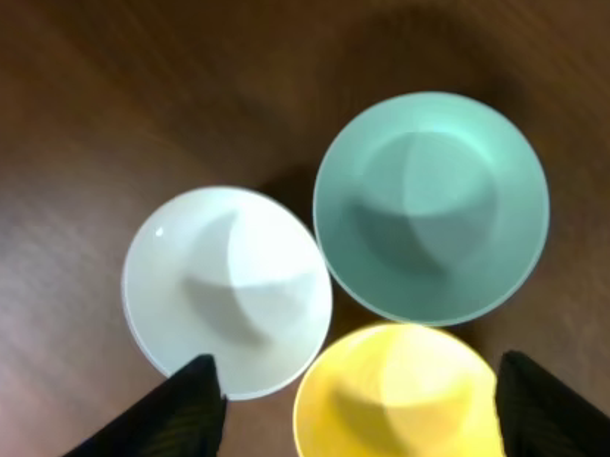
From the hand's current position, the blue-green cup near (432, 194) is to the right.
To be in line with the white dish near (227, 297), the fingertips should slide 89 mm left.
The gripper's remaining advance to be level with the white dish near (227, 297) is 183 mm.
For the fingertips to be even with the blue-green cup near (432, 194), the arm must advance 194 mm.
